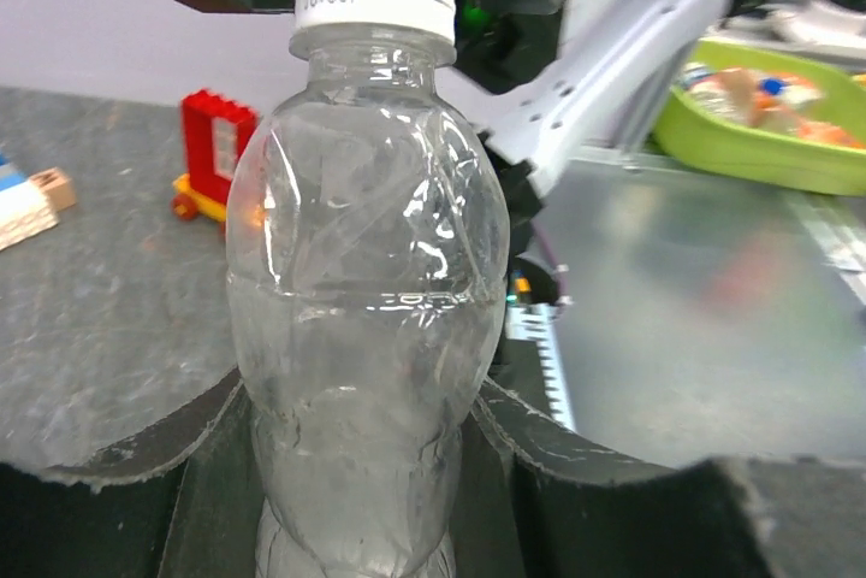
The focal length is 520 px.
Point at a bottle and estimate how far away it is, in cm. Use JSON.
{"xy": [368, 234], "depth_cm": 8.5}
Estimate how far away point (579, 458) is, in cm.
7.2
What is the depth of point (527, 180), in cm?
39.3
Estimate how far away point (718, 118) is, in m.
0.651
